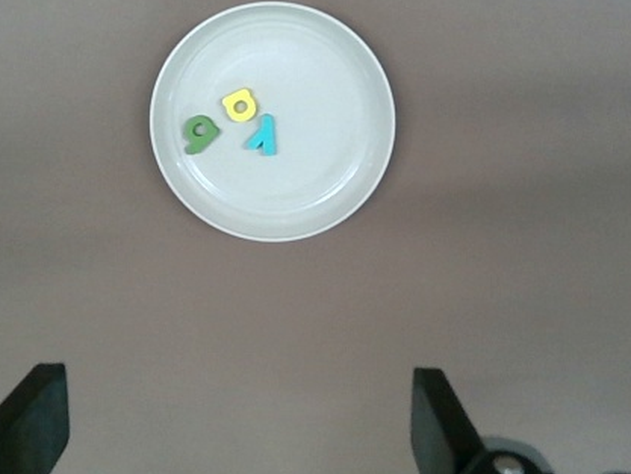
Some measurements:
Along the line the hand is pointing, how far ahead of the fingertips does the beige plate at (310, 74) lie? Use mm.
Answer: 331
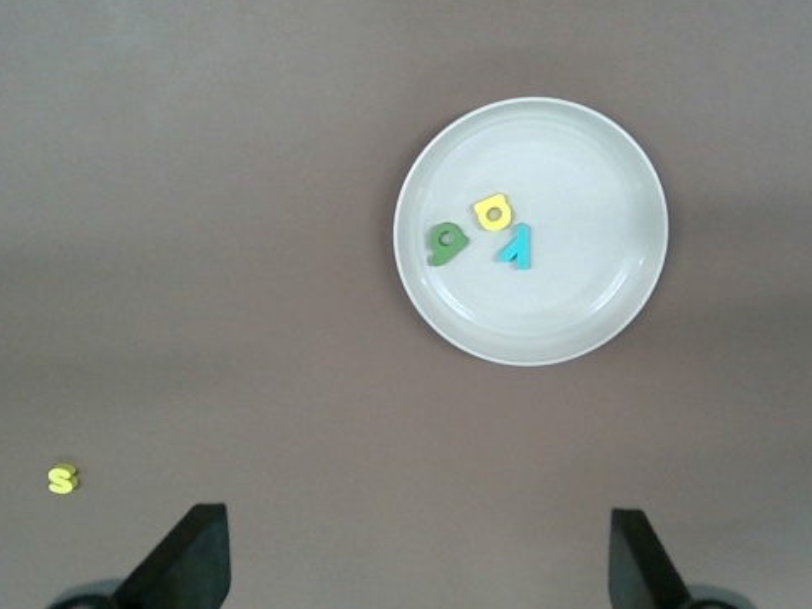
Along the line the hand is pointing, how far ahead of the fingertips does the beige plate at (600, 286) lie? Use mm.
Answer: 336
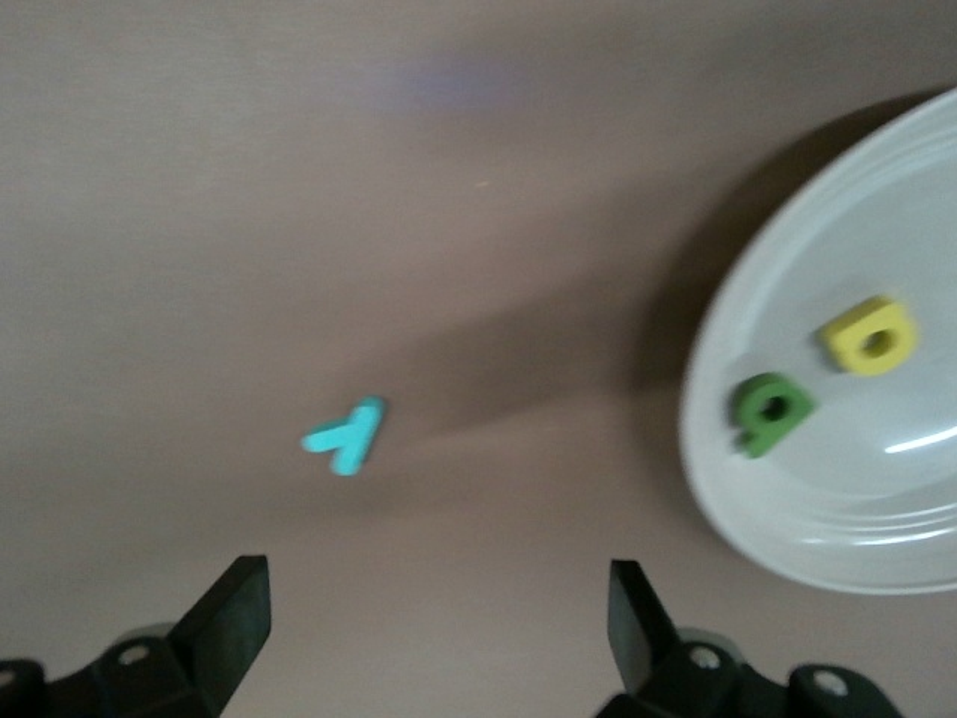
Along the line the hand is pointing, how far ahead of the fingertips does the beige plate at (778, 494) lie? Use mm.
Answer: 68
